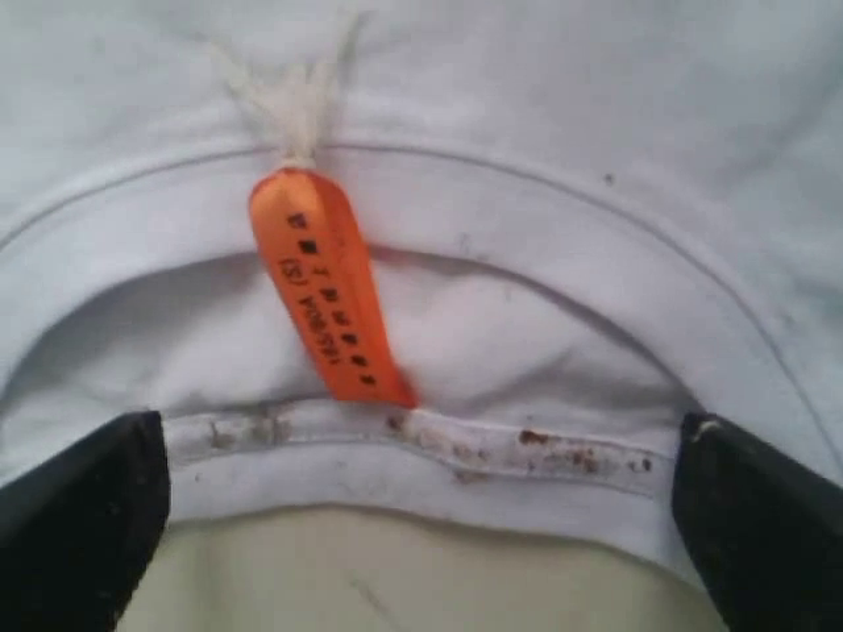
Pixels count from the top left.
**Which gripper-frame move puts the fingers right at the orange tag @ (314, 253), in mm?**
20 left, 38 up and 6 forward

